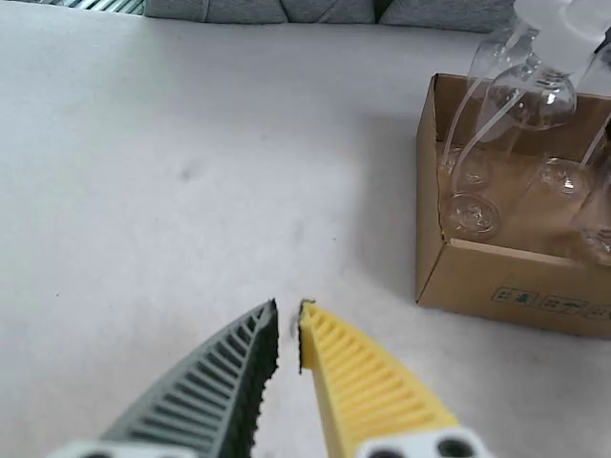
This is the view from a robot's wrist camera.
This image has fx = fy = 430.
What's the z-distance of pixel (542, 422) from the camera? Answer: Roughly 232 mm
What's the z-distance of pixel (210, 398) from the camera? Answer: Roughly 92 mm
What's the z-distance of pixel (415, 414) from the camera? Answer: Roughly 90 mm
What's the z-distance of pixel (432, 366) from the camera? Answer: Roughly 251 mm
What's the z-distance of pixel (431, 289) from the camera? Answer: Roughly 262 mm
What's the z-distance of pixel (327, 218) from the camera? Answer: Roughly 325 mm
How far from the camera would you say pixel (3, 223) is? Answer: Roughly 313 mm
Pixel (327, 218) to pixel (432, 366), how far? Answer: Roughly 128 mm
